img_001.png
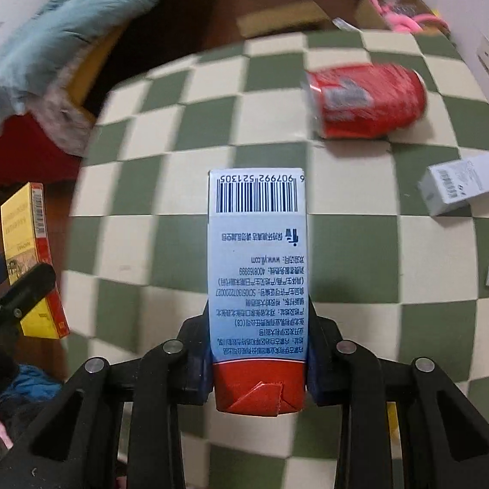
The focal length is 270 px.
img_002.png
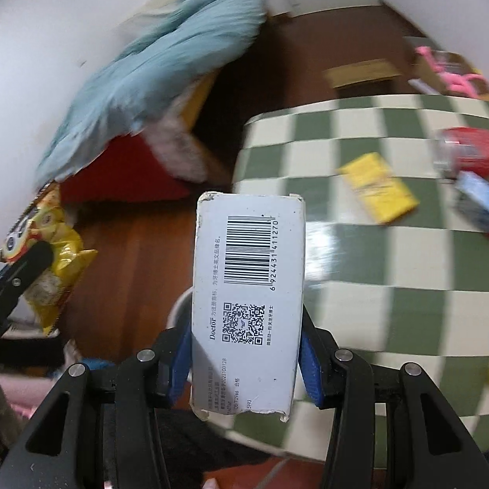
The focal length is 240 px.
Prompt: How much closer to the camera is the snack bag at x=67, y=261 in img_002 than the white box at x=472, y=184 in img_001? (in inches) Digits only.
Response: 1.1

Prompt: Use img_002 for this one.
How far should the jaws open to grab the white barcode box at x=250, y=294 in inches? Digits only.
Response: 1.7

